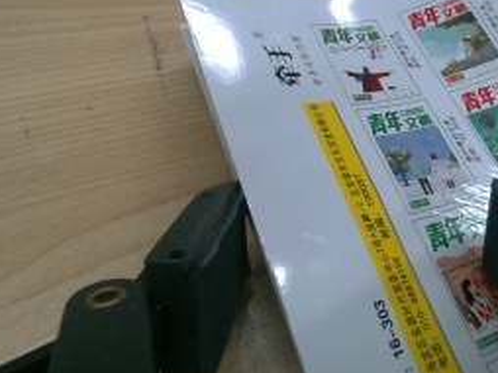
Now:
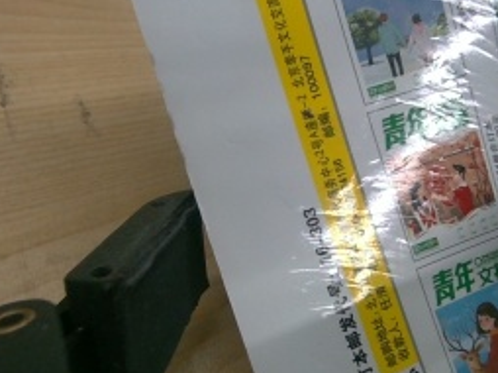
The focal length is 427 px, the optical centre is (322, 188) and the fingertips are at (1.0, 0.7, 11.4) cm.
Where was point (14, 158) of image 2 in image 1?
[169, 115]
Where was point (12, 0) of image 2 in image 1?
out of view
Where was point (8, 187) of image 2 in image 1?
[165, 141]
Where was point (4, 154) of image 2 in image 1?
[161, 111]
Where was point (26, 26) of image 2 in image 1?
out of view
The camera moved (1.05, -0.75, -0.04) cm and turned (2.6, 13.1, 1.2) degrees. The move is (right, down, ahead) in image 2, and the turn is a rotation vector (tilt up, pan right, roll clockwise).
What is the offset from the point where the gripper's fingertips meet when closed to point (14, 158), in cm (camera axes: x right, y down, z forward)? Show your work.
Match in image 1: (169, 115)
Lens distortion: small
With the camera's turn undone = (169, 115) rotated by (-2.6, -13.1, -1.2) degrees = (47, 132)
Shift in x = 47 - 14 = 33 px
Pixels from centre = 47 - 322 = -275 px
Depth = (focal length · move right - pixels from centre · move ahead) / shift = (427 · 1.05 - (-275) · (-0.04)) / 33 = (448.35 - 11) / 33 = 437.35 / 33 = 13.3 cm
Right of the camera = (x - centre x) · depth / focal length = (14 - 322) · 13.3 / 427 = -9.6 cm
Down from the camera = (y - centre y) · depth / focal length = (158 - 188) · 13.3 / 427 = -0.9 cm
From the fingertips = (right, down, depth) - fingertips = (-9.6, -0.9, 13.3) - (1.0, 0.7, 11.4) = (-10.6, -1.6, 1.9) cm
Between the fingers? no
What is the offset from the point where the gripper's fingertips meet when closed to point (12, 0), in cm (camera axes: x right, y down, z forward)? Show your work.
Match in image 1: out of view, so can't triangulate
Estimated depth ≈ 15.8 cm
Right of the camera = (x - centre x) · depth / focal length = (12 - 322) · 15.8 / 427 = -11.5 cm
Down from the camera = (y - centre y) · depth / focal length = (0 - 188) · 15.8 / 427 = -7.0 cm
From the fingertips = (right, down, depth) - fingertips = (-11.5, -7.0, 15.8) - (1.0, 0.7, 11.4) = (-12.5, -7.7, 4.4) cm
Between the fingers? no
